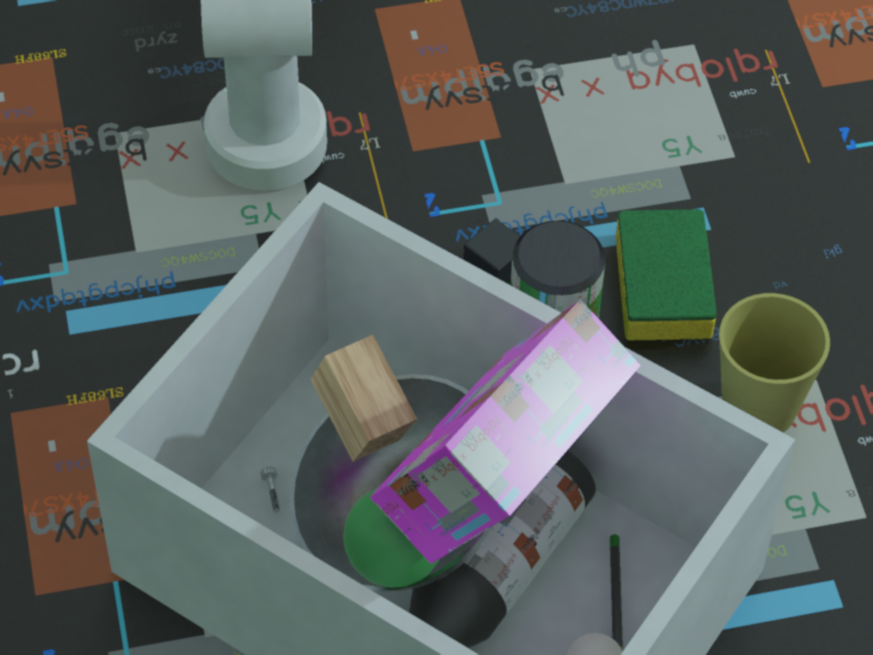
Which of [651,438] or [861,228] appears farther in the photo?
[861,228]

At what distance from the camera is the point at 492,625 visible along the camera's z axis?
166.7 cm

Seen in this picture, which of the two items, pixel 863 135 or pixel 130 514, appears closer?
pixel 130 514

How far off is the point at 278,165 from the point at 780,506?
46.9 cm

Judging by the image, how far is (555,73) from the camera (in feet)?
6.591

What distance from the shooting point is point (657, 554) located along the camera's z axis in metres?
1.745

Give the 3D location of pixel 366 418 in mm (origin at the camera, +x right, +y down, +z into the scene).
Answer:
(-47, 60, 1637)

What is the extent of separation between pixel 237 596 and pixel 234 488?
0.504 ft

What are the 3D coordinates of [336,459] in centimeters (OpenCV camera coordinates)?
(-7.0, 9.2, 171.2)

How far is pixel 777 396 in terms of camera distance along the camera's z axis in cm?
174.4

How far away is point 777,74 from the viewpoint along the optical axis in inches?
79.21

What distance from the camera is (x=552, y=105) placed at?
1989 millimetres

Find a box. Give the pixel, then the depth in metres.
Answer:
(506, 433), 1.521 metres

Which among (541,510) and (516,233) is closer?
(541,510)

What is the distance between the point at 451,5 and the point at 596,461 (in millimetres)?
484

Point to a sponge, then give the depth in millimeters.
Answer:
(665,275), 1853 millimeters

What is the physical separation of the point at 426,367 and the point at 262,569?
27.0 cm

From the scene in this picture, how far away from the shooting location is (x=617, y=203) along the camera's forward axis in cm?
193.2

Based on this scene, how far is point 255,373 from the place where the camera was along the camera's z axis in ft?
5.756
